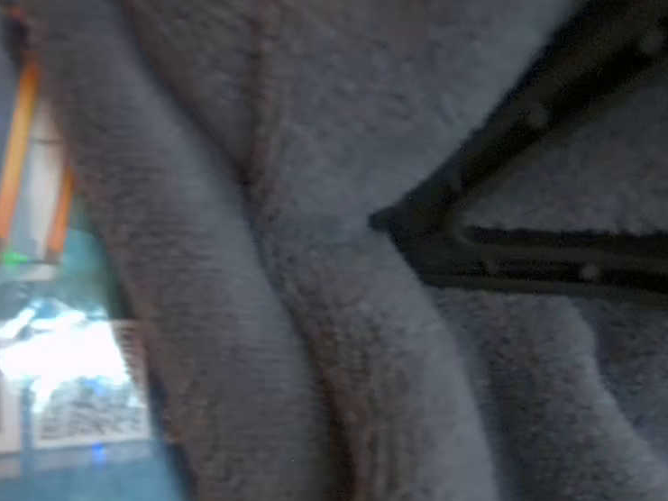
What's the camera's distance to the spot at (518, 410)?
Approximately 10 cm.

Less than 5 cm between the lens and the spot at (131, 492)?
No.

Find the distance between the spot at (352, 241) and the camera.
9 cm.

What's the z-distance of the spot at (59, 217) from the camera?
About 9 cm.

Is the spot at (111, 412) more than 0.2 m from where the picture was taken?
No.

